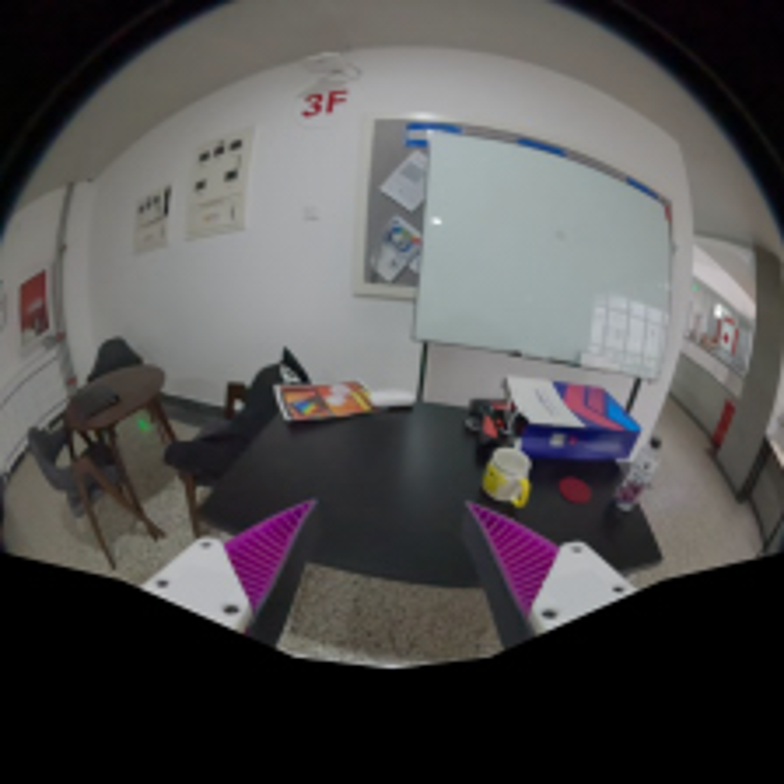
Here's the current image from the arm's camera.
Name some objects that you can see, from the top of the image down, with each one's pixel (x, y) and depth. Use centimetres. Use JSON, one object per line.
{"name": "grey bulletin board", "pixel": [386, 148], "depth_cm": 119.6}
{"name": "white wall poster", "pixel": [218, 183], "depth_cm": 134.0}
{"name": "whiteboard", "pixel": [537, 253], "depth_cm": 99.6}
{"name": "colorful magazine", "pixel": [323, 400], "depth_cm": 91.6}
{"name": "blue cardboard box", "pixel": [547, 418], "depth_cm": 73.2}
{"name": "black chair", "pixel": [201, 460], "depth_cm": 88.1}
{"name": "yellow mug", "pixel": [505, 477], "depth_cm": 55.8}
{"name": "clear plastic bottle", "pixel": [638, 477], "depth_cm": 49.6}
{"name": "red round coaster", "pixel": [572, 488], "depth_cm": 61.5}

